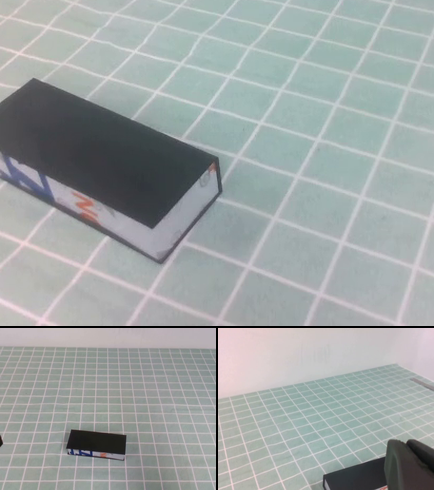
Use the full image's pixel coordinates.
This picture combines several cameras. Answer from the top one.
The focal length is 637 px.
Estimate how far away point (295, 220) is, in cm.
43.4
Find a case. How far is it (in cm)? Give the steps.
Pixel: (93, 167)
Endpoints: (65, 212), (117, 113)
Size in pixels = √((117 - 65)² + (212 - 113)²) = 112 px
True size ≈ 7.3 cm
Distance from the camera = focal length × true size / size in pixels = 637 × 7.3 / 112 = 41.5 cm
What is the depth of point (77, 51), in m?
0.576
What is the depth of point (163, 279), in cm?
40.4
